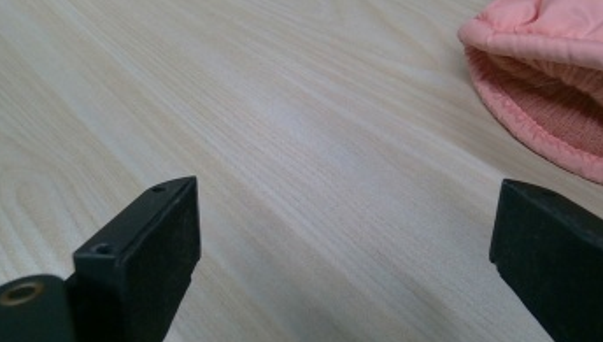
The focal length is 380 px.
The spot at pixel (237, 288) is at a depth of 133 mm.
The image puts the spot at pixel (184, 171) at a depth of 159 mm.
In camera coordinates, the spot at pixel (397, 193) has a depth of 147 mm.
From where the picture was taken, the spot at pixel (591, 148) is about 141 mm away.
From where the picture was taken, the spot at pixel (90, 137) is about 172 mm away.
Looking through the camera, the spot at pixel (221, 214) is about 148 mm away.
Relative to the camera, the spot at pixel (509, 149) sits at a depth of 153 mm.
